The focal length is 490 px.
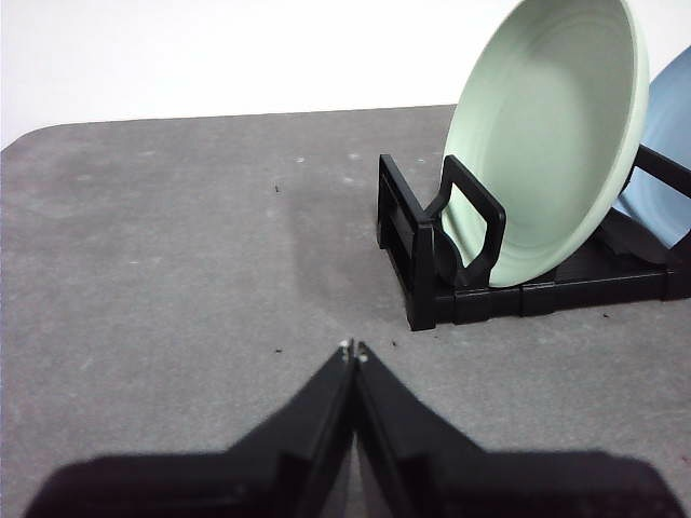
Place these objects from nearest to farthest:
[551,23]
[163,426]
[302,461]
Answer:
[302,461] → [163,426] → [551,23]

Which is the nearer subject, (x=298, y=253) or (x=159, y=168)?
(x=298, y=253)

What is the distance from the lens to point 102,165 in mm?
559

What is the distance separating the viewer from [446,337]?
31.6 cm

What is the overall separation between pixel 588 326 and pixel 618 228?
11.4 cm

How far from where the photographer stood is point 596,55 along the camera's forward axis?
290 mm

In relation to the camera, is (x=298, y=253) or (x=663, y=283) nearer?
(x=663, y=283)

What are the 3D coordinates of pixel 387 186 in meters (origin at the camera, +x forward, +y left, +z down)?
(0.379, -0.026, -0.057)

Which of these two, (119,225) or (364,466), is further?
(119,225)

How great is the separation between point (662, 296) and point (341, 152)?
372mm

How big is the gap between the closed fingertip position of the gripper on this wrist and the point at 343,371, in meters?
0.024

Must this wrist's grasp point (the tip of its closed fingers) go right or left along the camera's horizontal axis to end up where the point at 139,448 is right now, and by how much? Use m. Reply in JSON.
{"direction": "left", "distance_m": 0.107}

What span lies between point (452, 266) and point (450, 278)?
0.018 metres

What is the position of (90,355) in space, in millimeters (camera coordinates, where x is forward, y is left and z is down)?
(301, 161, 59)

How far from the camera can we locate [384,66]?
72.7cm

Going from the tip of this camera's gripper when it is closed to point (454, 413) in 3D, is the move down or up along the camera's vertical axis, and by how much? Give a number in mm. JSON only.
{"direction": "down", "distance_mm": 56}

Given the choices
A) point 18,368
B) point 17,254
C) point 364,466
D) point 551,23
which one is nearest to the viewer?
point 364,466

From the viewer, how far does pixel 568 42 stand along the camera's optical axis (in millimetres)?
318

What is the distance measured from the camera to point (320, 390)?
0.101 metres

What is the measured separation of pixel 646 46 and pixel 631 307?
0.577 ft

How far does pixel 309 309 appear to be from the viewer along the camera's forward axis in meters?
0.339

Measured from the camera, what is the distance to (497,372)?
0.947 feet

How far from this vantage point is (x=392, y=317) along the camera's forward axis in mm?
332

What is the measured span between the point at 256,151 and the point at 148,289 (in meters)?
0.286

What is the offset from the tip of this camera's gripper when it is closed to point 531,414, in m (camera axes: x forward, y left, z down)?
(0.129, -0.095, 0.056)

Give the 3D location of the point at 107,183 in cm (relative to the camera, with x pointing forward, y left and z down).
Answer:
(51.7, 25.8, -8.0)

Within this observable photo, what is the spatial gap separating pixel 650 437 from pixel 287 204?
344mm
